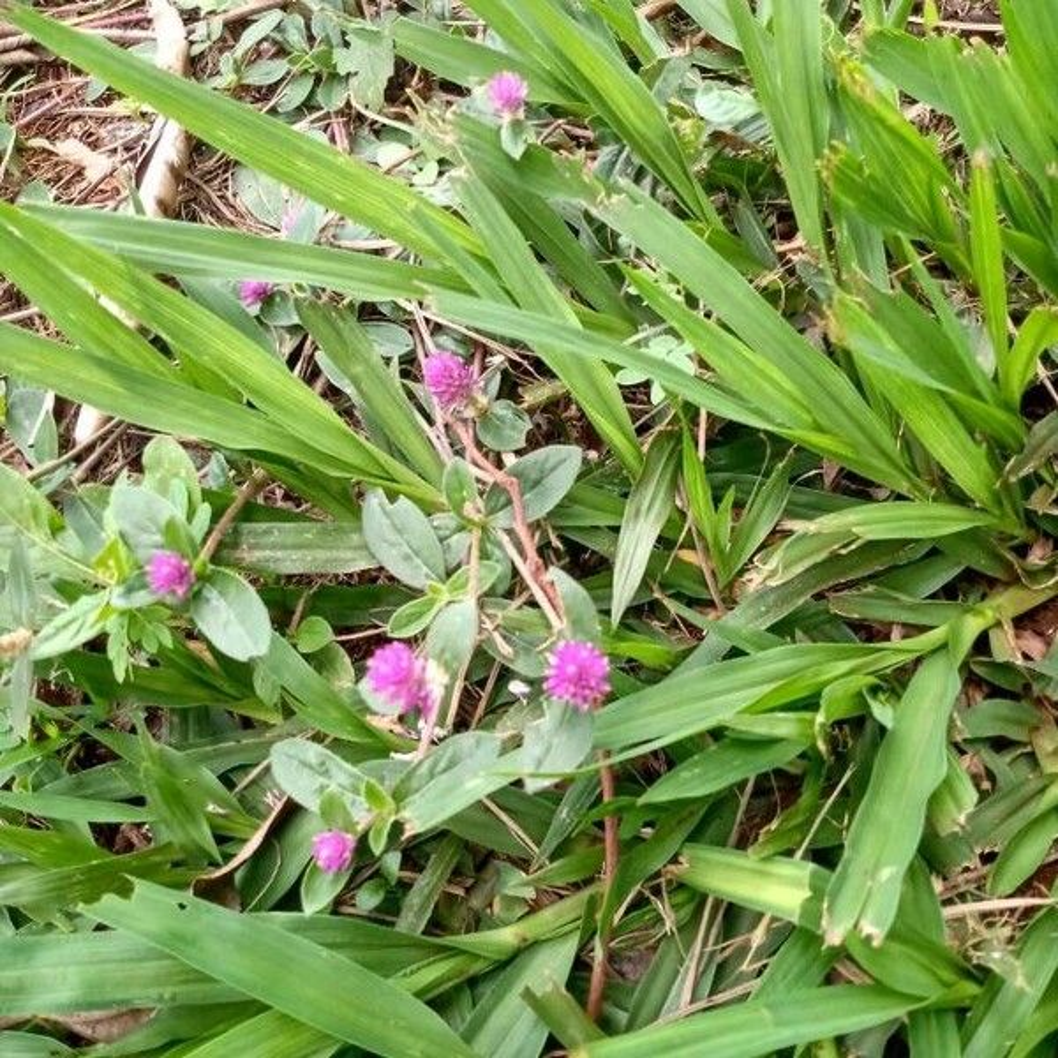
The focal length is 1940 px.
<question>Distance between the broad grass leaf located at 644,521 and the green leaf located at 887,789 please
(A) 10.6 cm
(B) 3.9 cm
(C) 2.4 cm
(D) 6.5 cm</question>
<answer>(A) 10.6 cm</answer>
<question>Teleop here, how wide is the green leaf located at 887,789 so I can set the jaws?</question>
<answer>1.5 cm</answer>
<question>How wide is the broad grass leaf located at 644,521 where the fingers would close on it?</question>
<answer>1.1 cm</answer>
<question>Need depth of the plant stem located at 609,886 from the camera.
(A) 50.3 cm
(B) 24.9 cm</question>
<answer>(A) 50.3 cm</answer>
